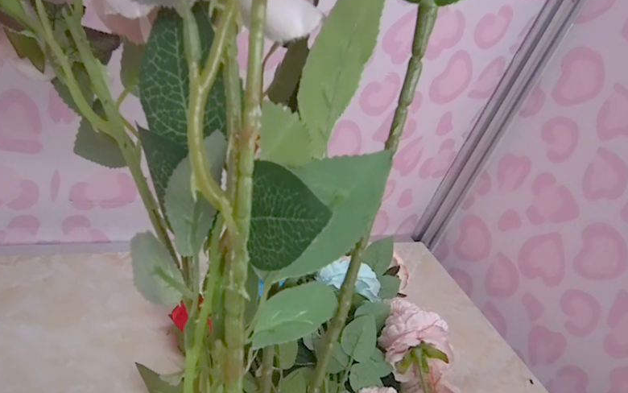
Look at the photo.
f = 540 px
Prompt: If I'm looking through this camera, how far away is pixel [504, 196], in mm?
Response: Looks like 852 mm.

Prompt: Depth estimate for pixel [215, 245], please. (Unit: mm)
Response: Roughly 152 mm from the viewpoint.

Prompt: Identify whichever of pixel [138, 31] and pixel [554, 107] lies farther from the camera.
Response: Pixel [554, 107] is farther.

Prompt: how far pixel [551, 306] from pixel [488, 311]
(Unit: mm)
Response: The distance is about 103 mm.

Prompt: Depth-wise, which is further back, pixel [488, 311] or pixel [291, 172]?
Response: Pixel [488, 311] sits farther back.

Prompt: How far is pixel [215, 245] located from pixel [504, 196], in mm?
Response: That's roughly 769 mm.

Prompt: i need the depth for pixel [551, 306]
(Unit: mm)
Response: Looks like 788 mm.

